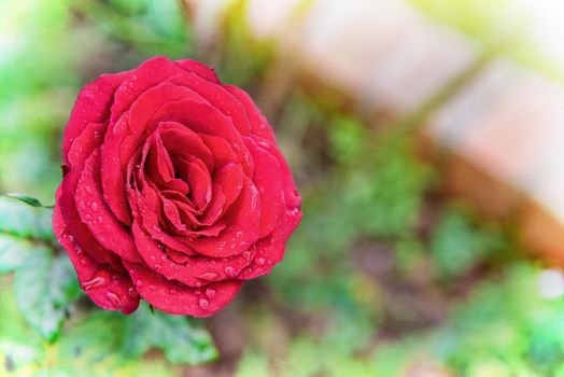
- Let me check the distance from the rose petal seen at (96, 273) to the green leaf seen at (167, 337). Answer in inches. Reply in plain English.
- Measured point to point, the rose petal seen at (96, 273) and the green leaf seen at (167, 337) are 2.8 inches apart.
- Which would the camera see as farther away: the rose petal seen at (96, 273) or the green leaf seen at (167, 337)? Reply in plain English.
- From the camera's viewpoint, the farther of the rose petal seen at (96, 273) and the green leaf seen at (167, 337) is the green leaf.
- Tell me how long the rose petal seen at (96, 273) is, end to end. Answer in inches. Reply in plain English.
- The physical length of the rose petal seen at (96, 273) comes to roughly 1.7 inches.
